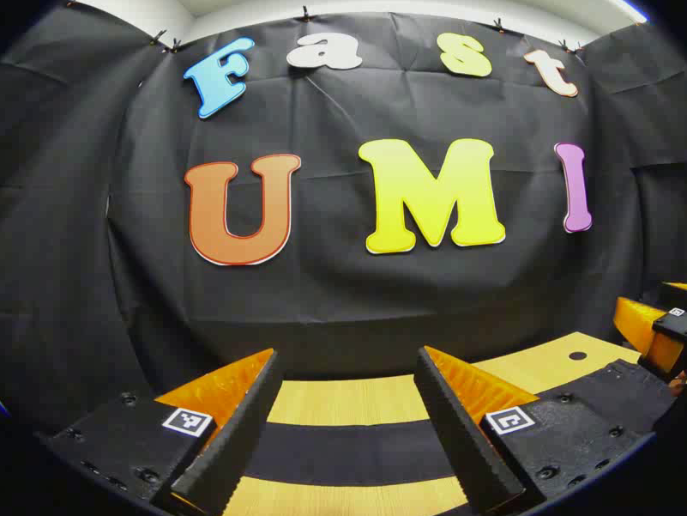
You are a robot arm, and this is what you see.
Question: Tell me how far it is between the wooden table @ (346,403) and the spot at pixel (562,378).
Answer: about 54.3 centimetres

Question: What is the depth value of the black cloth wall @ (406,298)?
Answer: about 58.7 centimetres

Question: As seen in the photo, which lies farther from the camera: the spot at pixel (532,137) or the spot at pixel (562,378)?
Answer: the spot at pixel (532,137)

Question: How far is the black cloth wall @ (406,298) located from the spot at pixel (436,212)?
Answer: about 22.8 centimetres

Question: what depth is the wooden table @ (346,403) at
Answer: about 51.5 centimetres

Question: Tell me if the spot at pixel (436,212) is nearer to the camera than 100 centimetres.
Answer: yes

